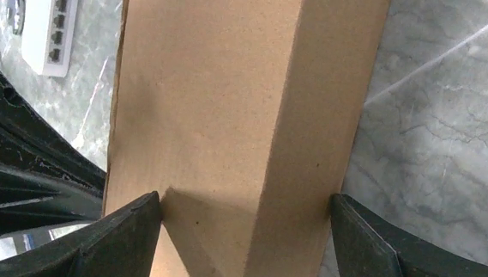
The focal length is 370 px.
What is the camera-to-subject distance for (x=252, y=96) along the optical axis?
11.8 centimetres

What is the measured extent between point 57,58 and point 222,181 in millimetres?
294

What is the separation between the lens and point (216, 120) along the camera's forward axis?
12.8 centimetres

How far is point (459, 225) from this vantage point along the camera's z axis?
0.391 ft

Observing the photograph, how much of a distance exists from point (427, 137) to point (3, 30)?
1.937ft

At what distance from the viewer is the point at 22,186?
0.18m

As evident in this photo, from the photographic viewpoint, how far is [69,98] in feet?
1.19

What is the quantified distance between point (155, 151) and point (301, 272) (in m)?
0.08

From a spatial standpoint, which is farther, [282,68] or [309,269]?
[309,269]

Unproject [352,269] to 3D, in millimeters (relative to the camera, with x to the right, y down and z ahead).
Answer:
(33, 40, 111)

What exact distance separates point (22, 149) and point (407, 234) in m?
0.16

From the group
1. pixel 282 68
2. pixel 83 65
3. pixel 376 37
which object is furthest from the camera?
pixel 83 65

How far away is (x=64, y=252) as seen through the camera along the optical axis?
8.6 cm

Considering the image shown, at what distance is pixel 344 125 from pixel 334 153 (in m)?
0.01

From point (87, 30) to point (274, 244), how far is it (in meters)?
0.28

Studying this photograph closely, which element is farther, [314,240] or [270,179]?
[314,240]

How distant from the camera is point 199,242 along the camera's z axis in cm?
13.4

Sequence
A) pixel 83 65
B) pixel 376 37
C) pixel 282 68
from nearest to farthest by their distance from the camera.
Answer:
pixel 282 68 → pixel 376 37 → pixel 83 65

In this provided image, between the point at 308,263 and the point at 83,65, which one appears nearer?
the point at 308,263

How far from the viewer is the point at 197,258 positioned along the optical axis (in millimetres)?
135

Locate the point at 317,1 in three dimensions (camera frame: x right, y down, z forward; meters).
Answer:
(0.021, -0.040, 0.109)

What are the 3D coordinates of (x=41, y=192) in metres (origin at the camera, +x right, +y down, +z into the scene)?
(-0.096, 0.026, 0.179)

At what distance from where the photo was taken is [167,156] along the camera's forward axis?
0.485 ft
